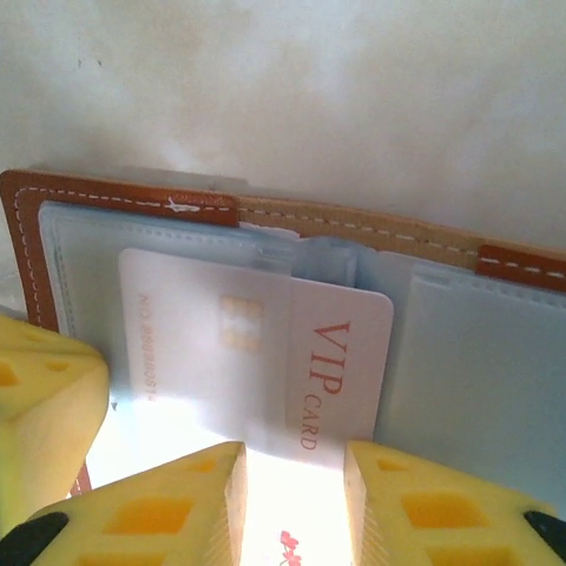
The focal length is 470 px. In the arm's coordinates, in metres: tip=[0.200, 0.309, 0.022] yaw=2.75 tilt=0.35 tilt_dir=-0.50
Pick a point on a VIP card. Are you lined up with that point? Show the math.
VIP card: at (323, 353)
Spot straight below the gripper: (302, 452)
Offset right in the picture ≈ 0.004 m
Offset up in the picture ≈ 0.024 m
Picture right, in the arm's axes = (cos(yaw), sin(yaw)) = (cos(2.75), sin(2.75)) = (-0.924, 0.382)
Picture up, in the arm's axes = (-sin(yaw), cos(yaw)) = (-0.382, -0.924)
Move = offset right · picture right + offset up · picture up = 0.004 · (-0.924, 0.382) + 0.024 · (-0.382, -0.924) = (-0.013, -0.021) m
Target = tip + move = (0.200, 0.309) + (-0.013, -0.021) = (0.187, 0.288) m
Length of the move = √((-0.013)² + (-0.021)²) = 0.025 m
Lined up (within 0.02 m)? 0.025 ≥ 0.02, so no
